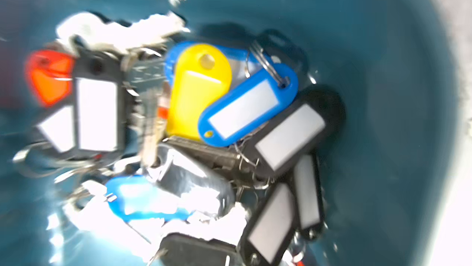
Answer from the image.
Question: Is the width of the blue tag at 257,100 shorter than 4 centimetres?
Answer: Yes.

Question: How should the blue tag at 257,100 be displaced, using the camera's left/right, up/down and forward/back directions, so that it sits where the yellow tag at 202,70 is? (Unit: centimeters)
Answer: 2.2 centimetres left, 0.9 centimetres up and 0.9 centimetres back.

